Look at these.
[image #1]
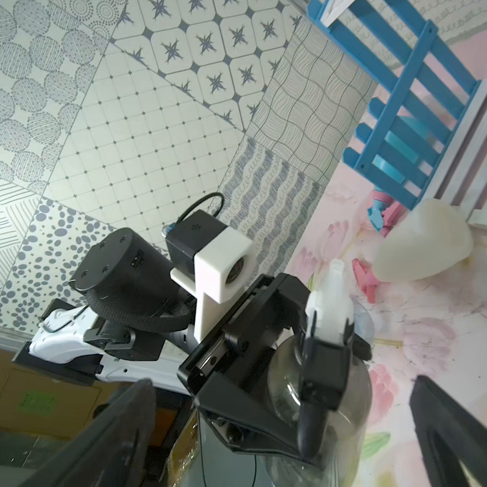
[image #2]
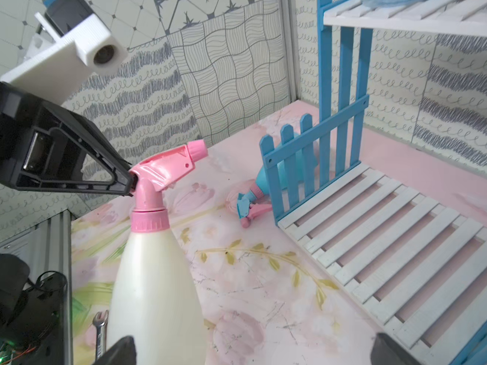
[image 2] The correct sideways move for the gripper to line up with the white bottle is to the left.
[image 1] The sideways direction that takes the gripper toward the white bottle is right.
